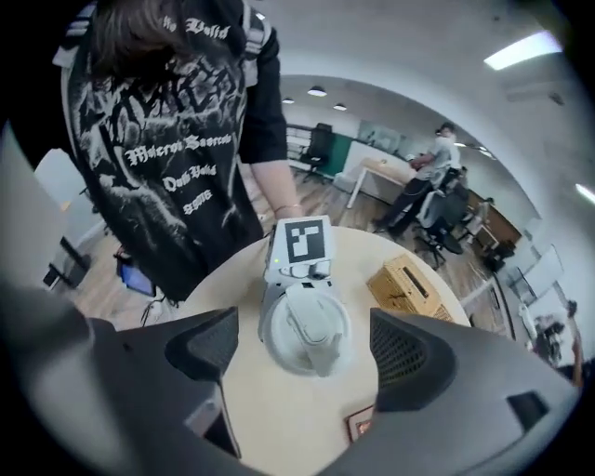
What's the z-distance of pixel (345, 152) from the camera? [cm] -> 261.3 cm or so.
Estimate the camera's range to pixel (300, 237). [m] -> Pixel (300, 237) sits about 0.175 m away.
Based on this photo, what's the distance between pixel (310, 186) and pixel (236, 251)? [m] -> Straight line: 2.512 m.
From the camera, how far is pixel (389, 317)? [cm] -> The camera is 6.0 cm from pixel (389, 317).
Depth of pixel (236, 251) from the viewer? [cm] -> Its depth is about 38.4 cm.
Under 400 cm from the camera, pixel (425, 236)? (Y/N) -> Y.
